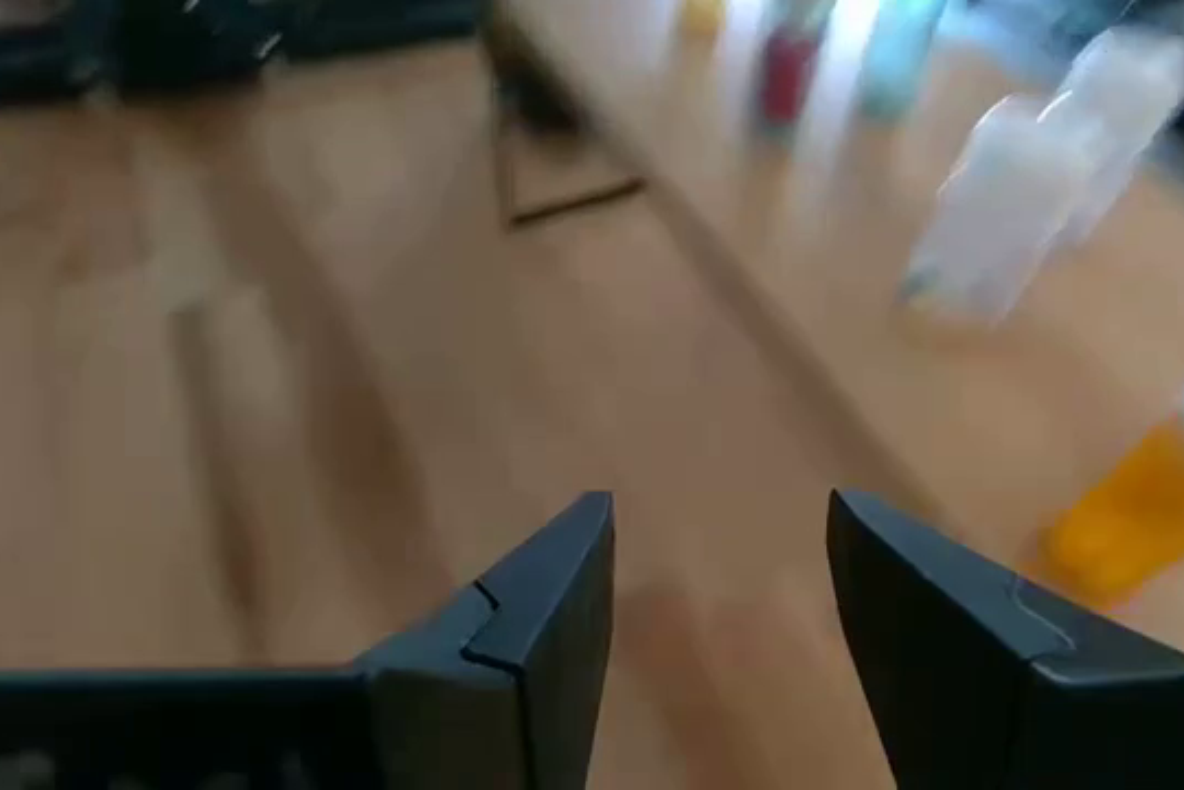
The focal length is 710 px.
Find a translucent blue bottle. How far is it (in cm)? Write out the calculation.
Pixel: (882, 58)
Edges: (870, 45), (924, 63)
Apparent size = sqrt((924 - 870)**2 + (63 - 45)**2) = 57 px
True size ~ 2.2 cm
Distance = focal length * true size / apparent size = 710 * 2.2 / 57 = 27.4 cm
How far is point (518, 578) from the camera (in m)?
0.075
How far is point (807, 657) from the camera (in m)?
0.300
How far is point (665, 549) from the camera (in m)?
0.322
